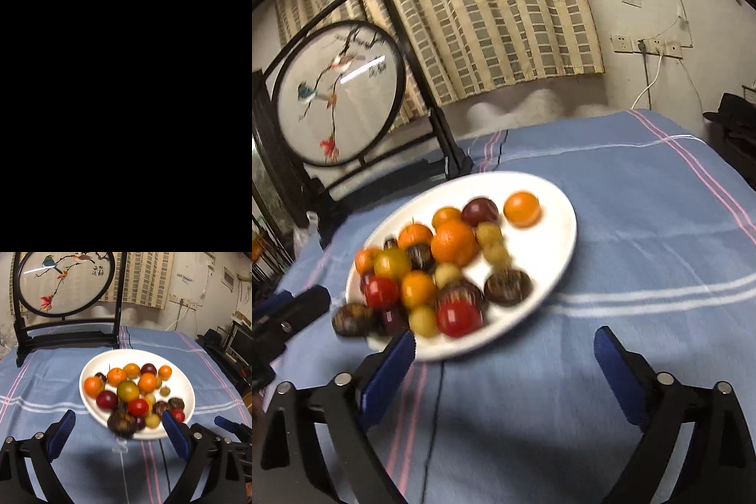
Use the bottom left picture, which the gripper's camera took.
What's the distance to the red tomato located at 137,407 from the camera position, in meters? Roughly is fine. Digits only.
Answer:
0.16
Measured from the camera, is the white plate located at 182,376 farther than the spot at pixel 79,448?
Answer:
yes
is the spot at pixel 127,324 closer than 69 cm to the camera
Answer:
no
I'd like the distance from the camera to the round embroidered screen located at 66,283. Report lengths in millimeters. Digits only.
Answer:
224
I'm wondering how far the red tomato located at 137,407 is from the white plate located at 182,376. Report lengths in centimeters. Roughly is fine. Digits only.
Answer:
19
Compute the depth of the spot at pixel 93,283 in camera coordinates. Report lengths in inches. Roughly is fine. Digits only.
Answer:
10
